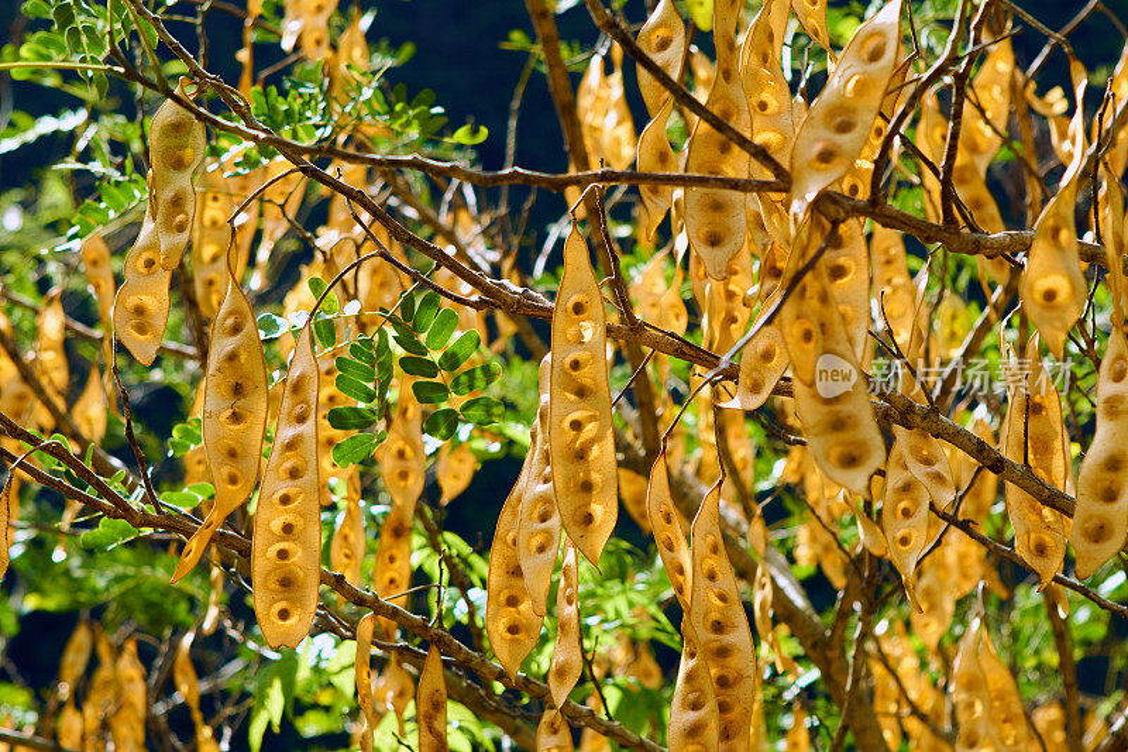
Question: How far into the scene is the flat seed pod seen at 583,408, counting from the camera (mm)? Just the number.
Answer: 820

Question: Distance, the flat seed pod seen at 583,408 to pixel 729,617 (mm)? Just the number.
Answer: 142

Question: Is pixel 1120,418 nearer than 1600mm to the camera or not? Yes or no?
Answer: Yes

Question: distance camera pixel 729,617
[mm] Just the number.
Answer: 852

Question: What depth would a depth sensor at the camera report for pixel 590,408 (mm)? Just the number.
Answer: 819

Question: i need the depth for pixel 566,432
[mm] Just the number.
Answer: 818

